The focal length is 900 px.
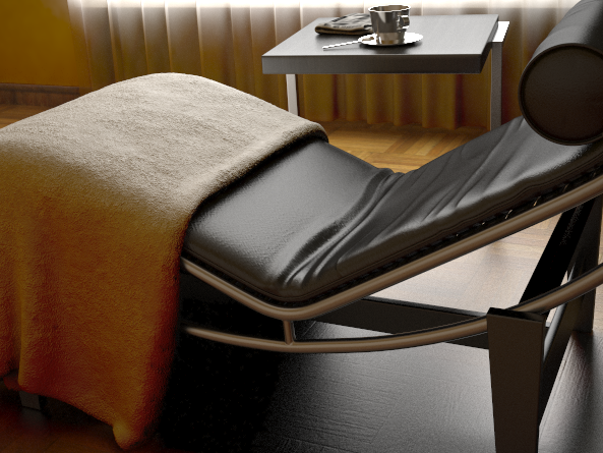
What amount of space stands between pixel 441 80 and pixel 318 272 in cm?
182

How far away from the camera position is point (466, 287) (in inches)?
80.9

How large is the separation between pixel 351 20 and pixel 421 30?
0.64 feet

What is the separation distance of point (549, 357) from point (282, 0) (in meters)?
2.06

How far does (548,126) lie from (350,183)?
0.66 metres

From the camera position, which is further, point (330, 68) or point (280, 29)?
point (280, 29)

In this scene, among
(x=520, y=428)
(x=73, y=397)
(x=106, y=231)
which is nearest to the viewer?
(x=520, y=428)

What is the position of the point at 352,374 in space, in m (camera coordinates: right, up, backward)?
(0.10, -0.28, -1.74)

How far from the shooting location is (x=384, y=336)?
134 centimetres

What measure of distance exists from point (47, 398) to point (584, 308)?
3.50 feet

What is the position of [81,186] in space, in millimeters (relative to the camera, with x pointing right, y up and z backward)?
(-361, 65, -1466)

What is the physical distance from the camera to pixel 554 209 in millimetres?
1149

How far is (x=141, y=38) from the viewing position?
3522mm

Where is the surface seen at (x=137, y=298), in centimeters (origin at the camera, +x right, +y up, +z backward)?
(-27, -12, -145)

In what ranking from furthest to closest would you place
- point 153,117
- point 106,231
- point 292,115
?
point 292,115, point 153,117, point 106,231

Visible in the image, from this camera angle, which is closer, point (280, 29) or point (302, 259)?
point (302, 259)

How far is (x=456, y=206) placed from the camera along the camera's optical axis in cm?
125

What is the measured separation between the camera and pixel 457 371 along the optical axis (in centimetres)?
173

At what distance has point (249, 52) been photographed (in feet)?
11.0

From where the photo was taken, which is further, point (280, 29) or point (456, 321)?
point (280, 29)

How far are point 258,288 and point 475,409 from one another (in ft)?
1.58

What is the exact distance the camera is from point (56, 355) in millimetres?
1573

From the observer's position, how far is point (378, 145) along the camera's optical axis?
3101mm
